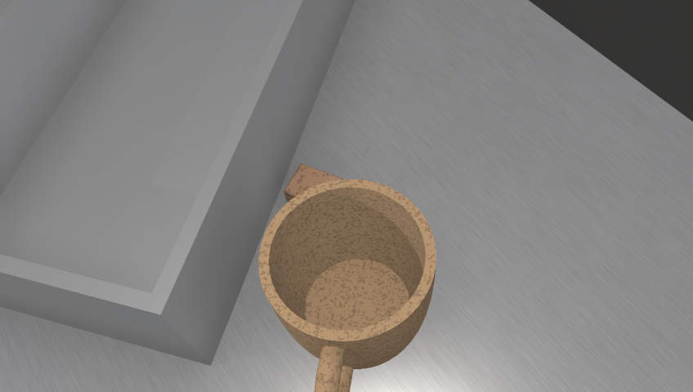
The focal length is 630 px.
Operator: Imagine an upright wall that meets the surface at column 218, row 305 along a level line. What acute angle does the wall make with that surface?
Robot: 0°.
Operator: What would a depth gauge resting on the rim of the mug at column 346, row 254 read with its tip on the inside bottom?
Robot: 6.4 cm.
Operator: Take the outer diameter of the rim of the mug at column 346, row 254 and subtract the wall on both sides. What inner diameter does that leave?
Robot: 6.8 cm.
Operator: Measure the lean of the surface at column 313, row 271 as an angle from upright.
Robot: 13°.
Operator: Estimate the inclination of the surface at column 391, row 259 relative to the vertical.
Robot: 13°.
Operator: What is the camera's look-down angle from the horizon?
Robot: 59°.
